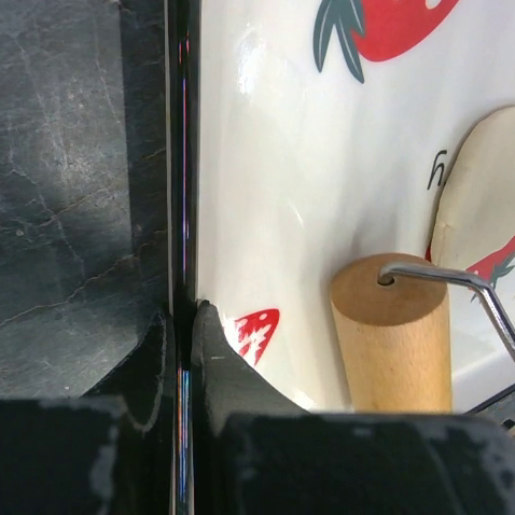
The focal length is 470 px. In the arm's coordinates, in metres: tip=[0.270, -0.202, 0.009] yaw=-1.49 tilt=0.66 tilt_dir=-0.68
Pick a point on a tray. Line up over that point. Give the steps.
Tray: at (340, 110)
Spot straight below the gripper: (177, 308)
Gap right in the picture: about 0.058 m
Gap up in the picture: about 0.061 m
Picture right, in the arm's axes = (cos(yaw), sin(yaw)) = (cos(-1.49), sin(-1.49)) = (0.081, -0.997)
Picture up, in the arm's axes = (-sin(yaw), cos(yaw)) = (0.997, 0.081)
Move = gap right * picture right + gap up * picture up = 0.058 * (0.081, -0.997) + 0.061 * (0.997, 0.081) = (0.066, -0.053) m
Target = tip + move = (0.270, -0.202) + (0.066, -0.053) = (0.336, -0.255) m
Distance to move = sqrt(0.066^2 + (-0.053)^2) = 0.085 m
Lined up before moving (within 0.02 m)? 0.085 >= 0.02, so no
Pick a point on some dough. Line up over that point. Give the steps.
Dough: at (509, 165)
Spot straight below the gripper: (177, 308)
Gap right in the picture: about 0.164 m
Gap up in the picture: about 0.032 m
Picture right, in the arm's axes = (cos(yaw), sin(yaw)) = (cos(-1.49), sin(-1.49)) = (0.081, -0.997)
Picture up, in the arm's axes = (-sin(yaw), cos(yaw)) = (0.997, 0.081)
Move = gap right * picture right + gap up * picture up = 0.164 * (0.081, -0.997) + 0.032 * (0.997, 0.081) = (0.045, -0.161) m
Target = tip + move = (0.270, -0.202) + (0.045, -0.161) = (0.315, -0.363) m
Distance to move = sqrt(0.045^2 + (-0.161)^2) = 0.167 m
Lined up before moving (within 0.02 m)? 0.167 >= 0.02, so no
